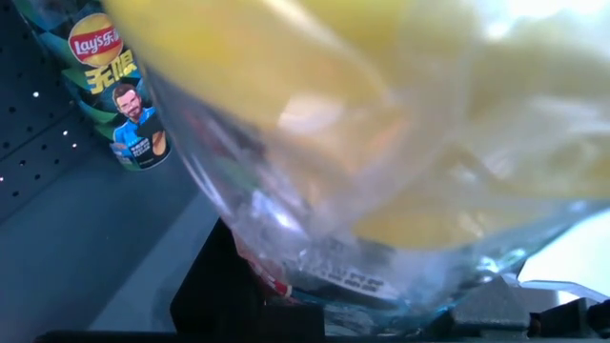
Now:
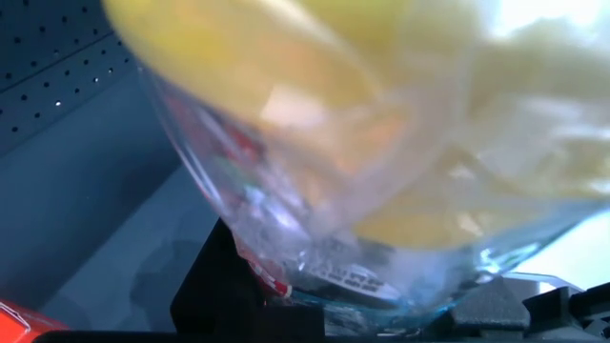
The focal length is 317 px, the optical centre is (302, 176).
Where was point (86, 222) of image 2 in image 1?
[105, 256]
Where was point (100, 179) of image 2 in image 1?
[116, 213]
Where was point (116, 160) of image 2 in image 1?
[130, 194]
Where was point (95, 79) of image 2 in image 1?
hidden
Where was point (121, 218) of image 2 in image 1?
[137, 250]
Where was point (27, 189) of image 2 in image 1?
[49, 227]
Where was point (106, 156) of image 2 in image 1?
[120, 191]
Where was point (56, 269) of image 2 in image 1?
[80, 303]
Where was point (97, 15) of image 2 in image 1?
hidden
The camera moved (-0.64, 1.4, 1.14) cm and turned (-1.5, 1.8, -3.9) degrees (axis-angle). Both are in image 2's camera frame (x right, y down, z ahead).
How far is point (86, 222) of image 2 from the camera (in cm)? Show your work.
Same point in image 1: (105, 256)
Lens distortion: small
Corrected for the turn = (105, 256) rotated by (1.5, -1.8, 3.9) degrees = (87, 235)
Shift in y = 235 - 222 = 13 px
Pixels from centre = 235 - 176 = 59 px
Depth = (focal length · move down - pixels from centre · move ahead) / shift = (317 · 1.4 - 59 · 1.14) / 13 = (443.8 - 67.26) / 13 = 376.54 / 13 = 29.0 cm
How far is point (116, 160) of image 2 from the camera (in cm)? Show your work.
Same point in image 1: (130, 194)
Lens distortion: small
Corrected for the turn = (130, 194) rotated by (1.5, -1.8, 3.9) degrees = (116, 174)
Shift in y = 174 - 160 = 14 px
Pixels from centre = 174 - 176 = -2 px
Depth = (focal length · move down - pixels from centre · move ahead) / shift = (317 · 1.4 - (-2) · 1.14) / 14 = (443.8 - (-2.28)) / 14 = 446.08 / 14 = 31.9 cm
